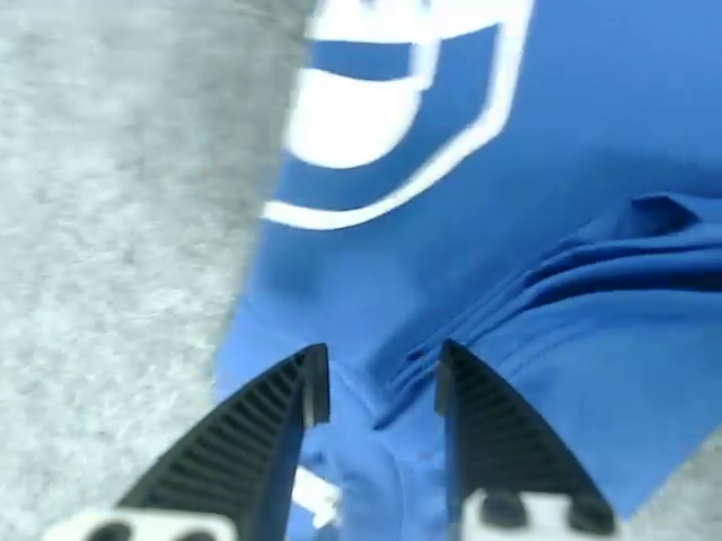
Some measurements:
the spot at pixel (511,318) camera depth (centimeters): 14.2
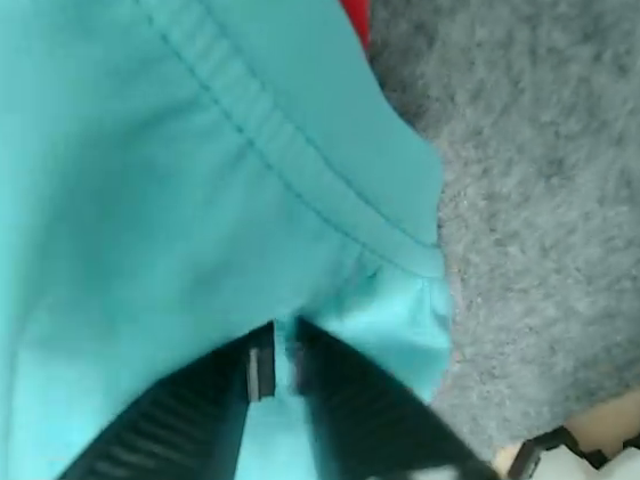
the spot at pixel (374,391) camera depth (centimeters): 10.1
